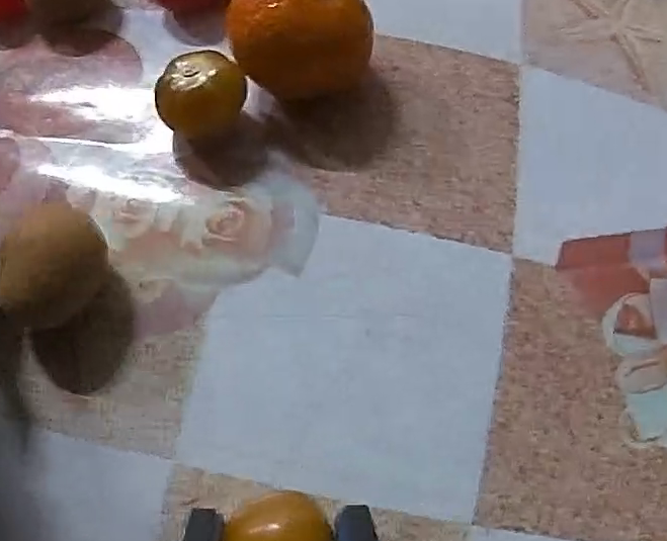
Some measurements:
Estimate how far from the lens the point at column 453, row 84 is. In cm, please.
16.9
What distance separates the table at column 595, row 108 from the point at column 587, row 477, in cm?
10.5
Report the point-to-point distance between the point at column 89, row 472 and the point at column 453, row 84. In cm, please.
13.8
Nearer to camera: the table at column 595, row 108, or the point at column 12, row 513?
point at column 12, row 513
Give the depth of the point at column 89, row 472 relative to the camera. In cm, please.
12.5
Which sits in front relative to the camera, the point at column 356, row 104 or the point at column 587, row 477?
point at column 587, row 477
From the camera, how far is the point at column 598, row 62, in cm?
17.7
